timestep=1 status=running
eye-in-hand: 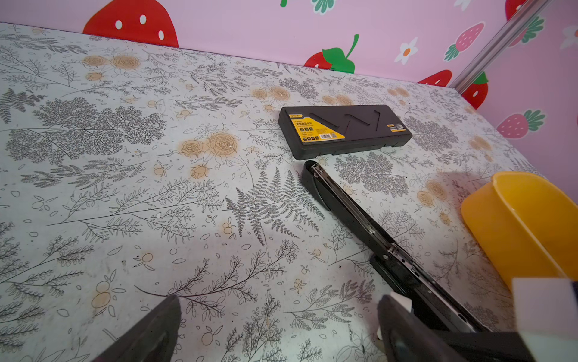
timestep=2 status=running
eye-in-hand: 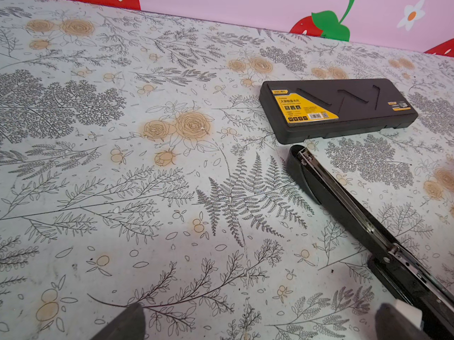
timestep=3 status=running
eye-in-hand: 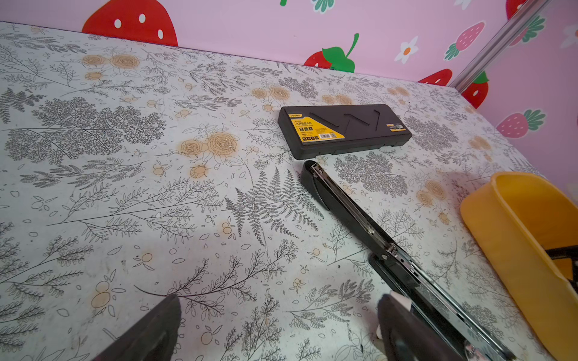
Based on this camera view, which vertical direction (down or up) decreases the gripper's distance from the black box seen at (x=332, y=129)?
up
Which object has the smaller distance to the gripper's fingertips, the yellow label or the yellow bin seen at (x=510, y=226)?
yellow label
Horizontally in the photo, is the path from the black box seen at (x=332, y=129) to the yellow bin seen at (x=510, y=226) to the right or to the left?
right
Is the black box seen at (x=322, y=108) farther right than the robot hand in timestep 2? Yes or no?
yes
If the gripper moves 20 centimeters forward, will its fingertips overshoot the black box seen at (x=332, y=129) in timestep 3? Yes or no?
no
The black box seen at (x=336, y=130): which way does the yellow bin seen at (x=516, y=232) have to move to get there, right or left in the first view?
left
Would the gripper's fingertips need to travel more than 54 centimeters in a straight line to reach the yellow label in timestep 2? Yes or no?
no
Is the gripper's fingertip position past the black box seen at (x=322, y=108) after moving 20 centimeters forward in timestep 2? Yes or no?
no
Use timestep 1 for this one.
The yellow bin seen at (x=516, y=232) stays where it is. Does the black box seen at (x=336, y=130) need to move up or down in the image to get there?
down
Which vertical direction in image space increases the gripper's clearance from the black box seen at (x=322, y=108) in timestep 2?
down
